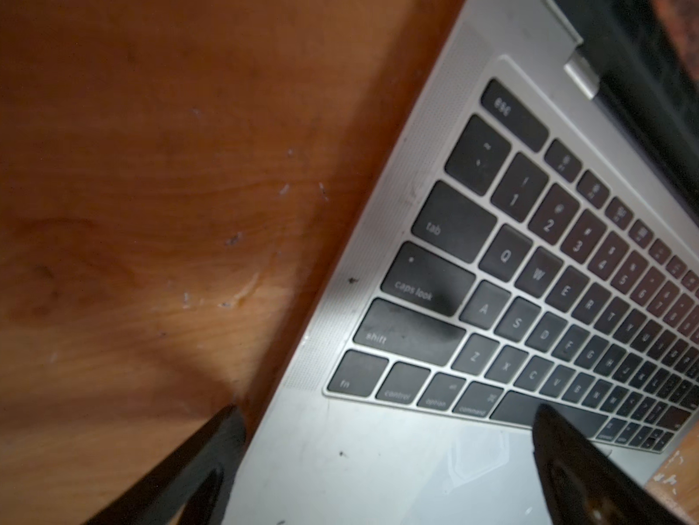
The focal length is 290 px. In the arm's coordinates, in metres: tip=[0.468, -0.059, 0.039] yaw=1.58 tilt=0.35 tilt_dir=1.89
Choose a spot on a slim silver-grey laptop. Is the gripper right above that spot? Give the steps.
Slim silver-grey laptop: at (538, 276)
Where the gripper would land: (372, 391)
Offset right in the picture ≈ 0.065 m
Offset up in the picture ≈ 0.033 m
Picture right, in the arm's axes = (cos(yaw), sin(yaw)) = (cos(1.58), sin(1.58)) = (-0.009, 1.000)
Picture up, in the arm's axes = (-sin(yaw), cos(yaw)) = (-1.000, -0.009)
Move = offset right × picture right + offset up × picture up = 0.065 × (-0.009, 1.000) + 0.033 × (-1.000, -0.009) = (-0.034, 0.065) m
New position = tip + move = (0.468, -0.059) + (-0.034, 0.065) = (0.434, 0.006) m
Distance to move = √((-0.034)² + 0.065²) = 0.073 m
Lined up (within 0.02 m)? 0.073 ≥ 0.02, so no
